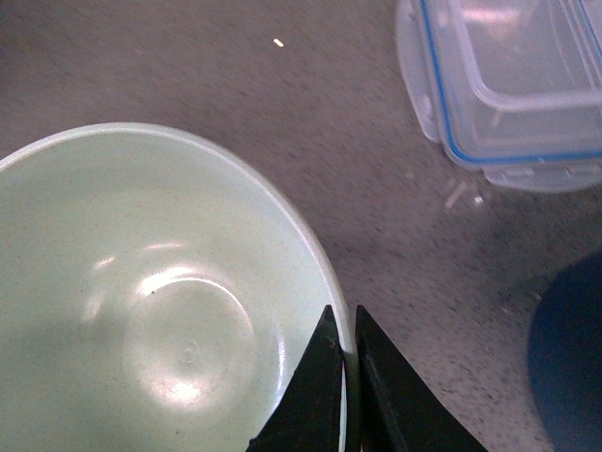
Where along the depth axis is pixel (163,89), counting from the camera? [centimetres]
roughly 31.5cm
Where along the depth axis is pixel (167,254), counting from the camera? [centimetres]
roughly 14.8cm
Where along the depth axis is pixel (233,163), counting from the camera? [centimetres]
roughly 8.7cm
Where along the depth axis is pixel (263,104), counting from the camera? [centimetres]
roughly 30.0cm
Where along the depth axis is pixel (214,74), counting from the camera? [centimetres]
roughly 31.5cm
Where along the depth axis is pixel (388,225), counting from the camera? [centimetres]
roughly 25.7cm
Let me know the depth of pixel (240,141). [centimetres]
roughly 29.2cm
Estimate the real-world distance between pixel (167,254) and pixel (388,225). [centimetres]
roughly 15.5cm
